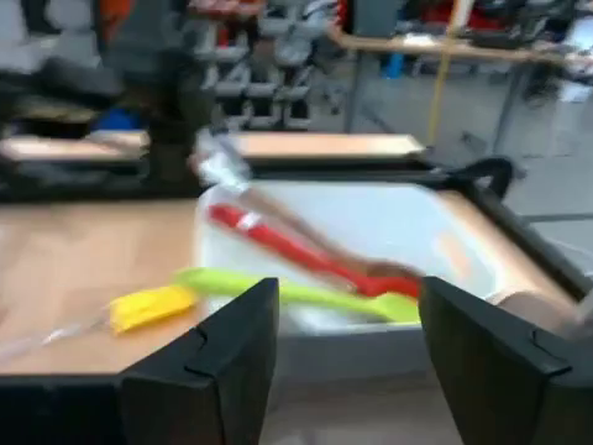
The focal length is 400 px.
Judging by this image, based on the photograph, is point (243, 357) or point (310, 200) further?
point (310, 200)

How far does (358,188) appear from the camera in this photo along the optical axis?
0.338 metres

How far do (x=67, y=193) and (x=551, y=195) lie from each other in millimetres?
2559

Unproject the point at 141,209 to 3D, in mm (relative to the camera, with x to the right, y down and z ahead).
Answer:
(-162, -14, 424)

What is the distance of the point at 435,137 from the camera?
2581 millimetres

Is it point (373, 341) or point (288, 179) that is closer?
point (373, 341)

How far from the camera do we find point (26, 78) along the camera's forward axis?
19.5 centimetres

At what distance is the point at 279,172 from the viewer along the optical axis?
0.509 meters

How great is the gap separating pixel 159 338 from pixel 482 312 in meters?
0.262

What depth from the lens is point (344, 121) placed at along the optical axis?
8.357ft

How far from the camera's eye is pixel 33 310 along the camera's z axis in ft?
0.991

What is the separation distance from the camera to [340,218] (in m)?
0.334

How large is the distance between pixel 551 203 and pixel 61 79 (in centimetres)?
256.0

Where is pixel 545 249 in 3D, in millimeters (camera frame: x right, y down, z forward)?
(259, 28, 407)

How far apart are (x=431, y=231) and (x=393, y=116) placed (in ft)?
8.929

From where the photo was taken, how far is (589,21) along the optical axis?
3.122 metres

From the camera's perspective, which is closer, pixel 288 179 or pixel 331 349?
pixel 331 349

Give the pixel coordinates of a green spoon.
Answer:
(282,291)
